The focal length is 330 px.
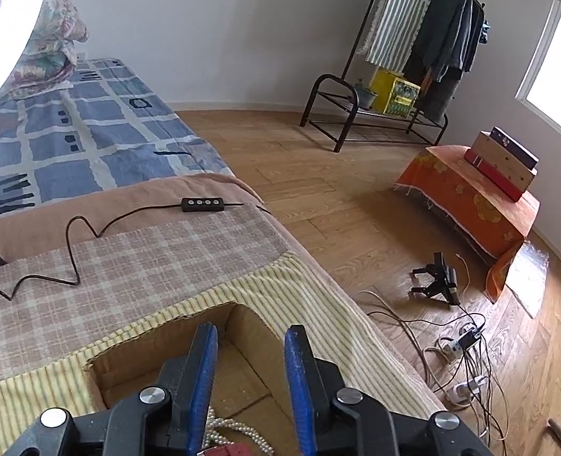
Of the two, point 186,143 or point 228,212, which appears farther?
point 186,143

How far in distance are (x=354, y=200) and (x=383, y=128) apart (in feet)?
4.676

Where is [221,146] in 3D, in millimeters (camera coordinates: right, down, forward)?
(-257, -368, 1423)

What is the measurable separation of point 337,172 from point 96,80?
44.94 inches

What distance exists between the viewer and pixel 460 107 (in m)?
2.630

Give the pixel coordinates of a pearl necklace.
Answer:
(257, 438)

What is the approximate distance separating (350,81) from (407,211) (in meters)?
1.028

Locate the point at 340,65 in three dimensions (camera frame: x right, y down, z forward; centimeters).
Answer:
(43.5, -113.7, 206.8)

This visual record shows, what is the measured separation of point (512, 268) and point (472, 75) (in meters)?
1.969

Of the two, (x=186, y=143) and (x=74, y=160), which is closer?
(x=74, y=160)

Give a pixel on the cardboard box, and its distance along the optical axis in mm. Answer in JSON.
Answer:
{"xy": [152, 354], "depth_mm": 272}

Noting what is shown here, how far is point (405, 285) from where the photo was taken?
1075 mm

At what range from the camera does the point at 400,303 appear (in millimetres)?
996

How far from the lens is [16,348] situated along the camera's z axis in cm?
24.0

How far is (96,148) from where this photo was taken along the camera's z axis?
588 mm

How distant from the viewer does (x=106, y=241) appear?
0.395m

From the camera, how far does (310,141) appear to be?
1.795 meters

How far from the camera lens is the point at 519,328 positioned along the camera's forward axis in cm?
113.9

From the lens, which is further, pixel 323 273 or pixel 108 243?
pixel 323 273
